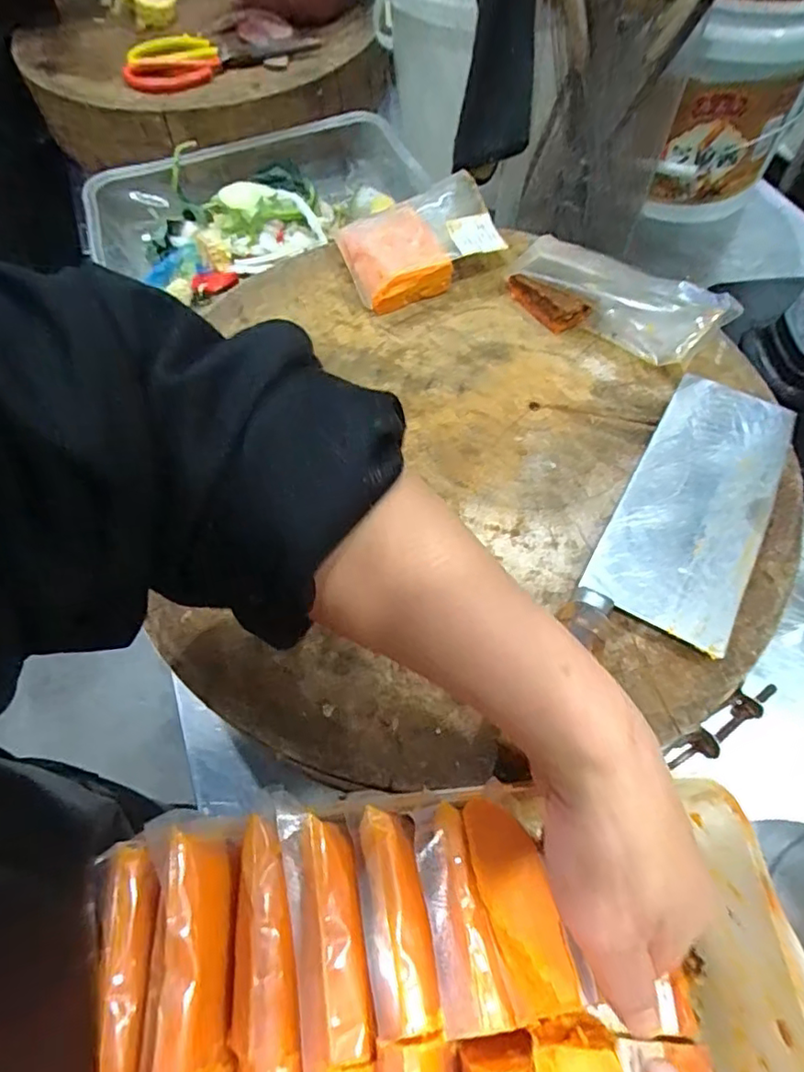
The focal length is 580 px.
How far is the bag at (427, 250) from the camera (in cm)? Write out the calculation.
Edge pixels: (352, 279), (489, 213)
Real size ~ 12.7 cm
Size in pixels = sqrt((489 - 352)**2 + (279 - 213)**2) = 152 px
Distance = focal length * real size / size in pixels = 580 * 12.7 / 152 = 48.5 cm
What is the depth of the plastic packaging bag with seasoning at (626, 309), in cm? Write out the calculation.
Edge pixels: (511, 270), (708, 335)
Real size ~ 16.2 cm
Size in pixels = sqrt((708 - 511)**2 + (335 - 270)**2) = 207 px
Distance = focal length * real size / size in pixels = 580 * 16.2 / 207 = 45.4 cm
